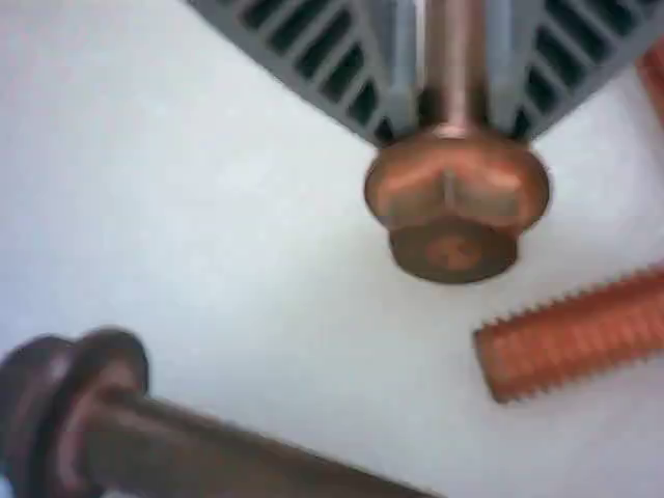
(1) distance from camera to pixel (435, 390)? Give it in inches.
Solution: The camera is separated from pixel (435, 390) by 5 in.
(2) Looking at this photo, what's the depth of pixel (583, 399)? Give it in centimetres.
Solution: Measured from the camera, pixel (583, 399) is 11 cm away.
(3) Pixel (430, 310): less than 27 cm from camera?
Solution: Yes.
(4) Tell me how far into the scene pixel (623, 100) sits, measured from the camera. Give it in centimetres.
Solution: Pixel (623, 100) is at a depth of 14 cm.
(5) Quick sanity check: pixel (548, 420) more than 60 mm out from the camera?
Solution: Yes.
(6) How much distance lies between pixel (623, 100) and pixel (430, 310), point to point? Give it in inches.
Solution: The distance of pixel (623, 100) from pixel (430, 310) is about 3 in.
